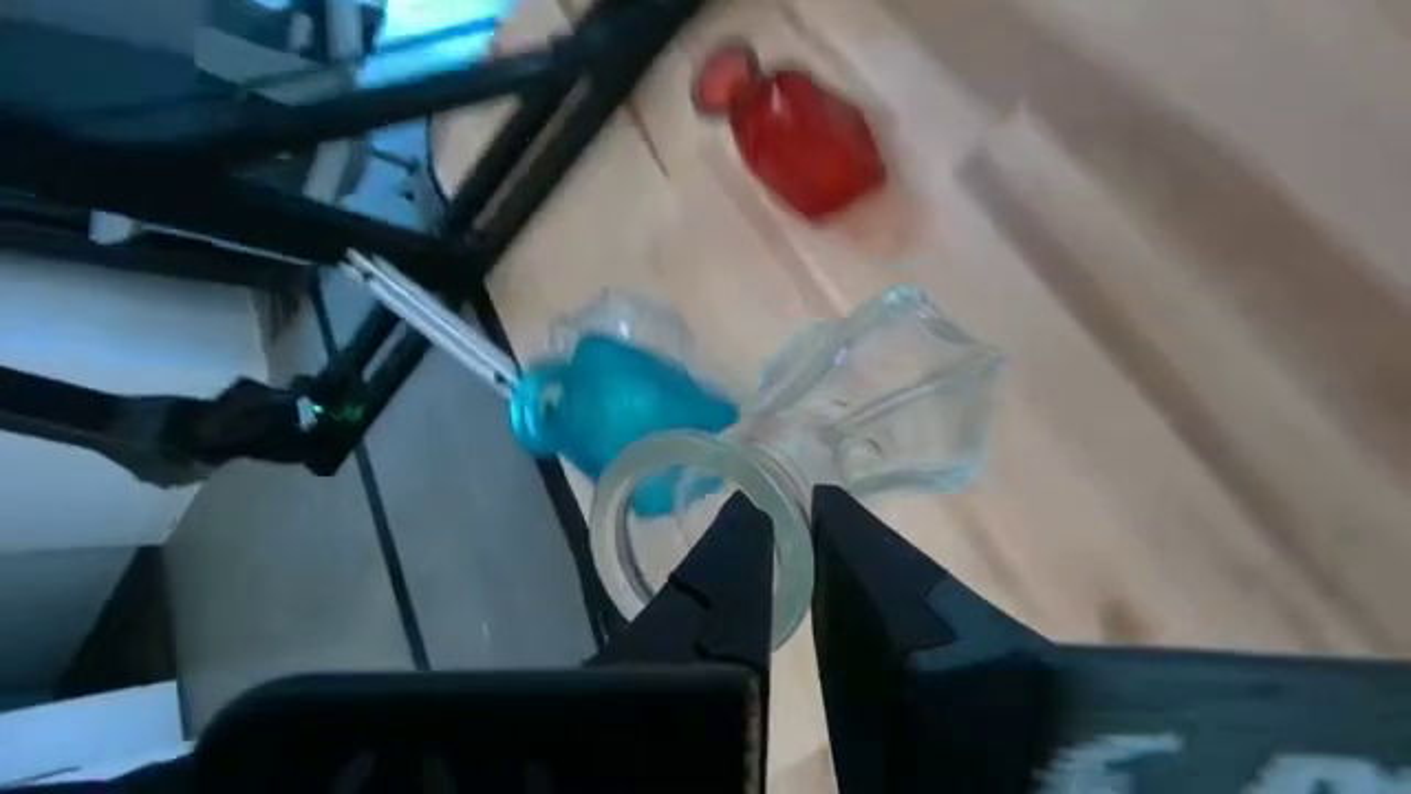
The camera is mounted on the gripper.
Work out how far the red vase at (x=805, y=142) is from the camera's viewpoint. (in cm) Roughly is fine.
36 cm
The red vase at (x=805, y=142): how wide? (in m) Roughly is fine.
0.05 m
